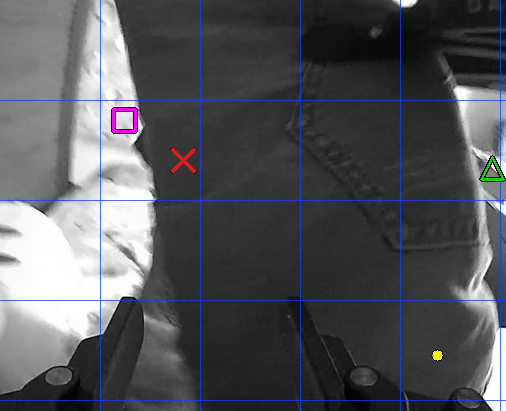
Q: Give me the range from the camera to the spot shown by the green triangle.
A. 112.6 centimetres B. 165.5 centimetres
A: B
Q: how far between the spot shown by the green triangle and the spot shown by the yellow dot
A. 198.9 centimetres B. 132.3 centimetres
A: A
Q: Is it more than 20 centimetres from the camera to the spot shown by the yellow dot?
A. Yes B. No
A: B
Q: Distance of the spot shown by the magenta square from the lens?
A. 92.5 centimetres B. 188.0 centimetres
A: B
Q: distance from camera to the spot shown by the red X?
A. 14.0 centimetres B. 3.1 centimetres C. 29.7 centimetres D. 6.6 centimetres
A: A
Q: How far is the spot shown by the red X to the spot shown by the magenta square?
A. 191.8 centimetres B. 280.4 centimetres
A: A
